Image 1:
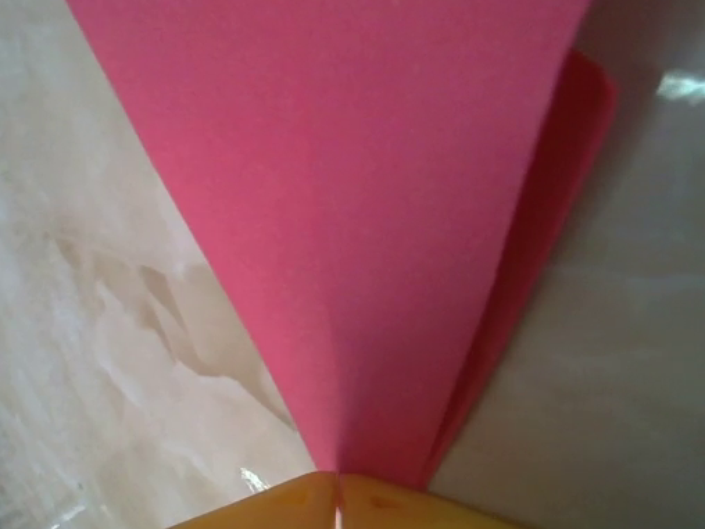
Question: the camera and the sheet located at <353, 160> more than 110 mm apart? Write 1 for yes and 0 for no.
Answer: 0

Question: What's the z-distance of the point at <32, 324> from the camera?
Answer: Its depth is about 159 mm.

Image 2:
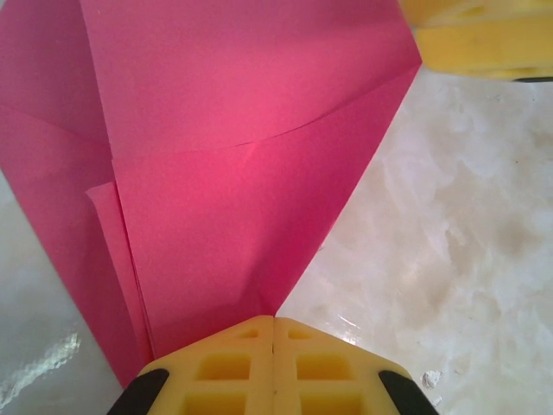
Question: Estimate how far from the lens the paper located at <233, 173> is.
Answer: 118 mm.

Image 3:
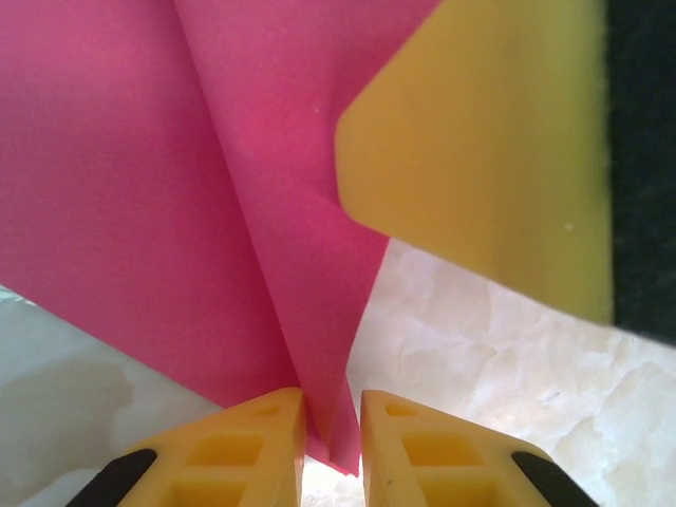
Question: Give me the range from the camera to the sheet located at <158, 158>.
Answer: I'd estimate 88 mm.

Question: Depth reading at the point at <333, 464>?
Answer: Close to 104 mm.

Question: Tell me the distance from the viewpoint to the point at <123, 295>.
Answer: 88 mm.

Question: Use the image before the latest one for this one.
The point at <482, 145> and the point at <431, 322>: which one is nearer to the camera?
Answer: The point at <431, 322> is closest.

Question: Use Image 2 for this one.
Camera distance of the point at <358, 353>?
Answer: Roughly 70 mm.

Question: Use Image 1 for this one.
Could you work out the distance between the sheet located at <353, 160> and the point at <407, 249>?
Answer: approx 13 mm

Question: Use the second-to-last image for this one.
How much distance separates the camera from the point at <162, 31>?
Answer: About 118 mm.

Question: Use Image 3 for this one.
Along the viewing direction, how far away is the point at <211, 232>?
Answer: The depth is 92 mm.

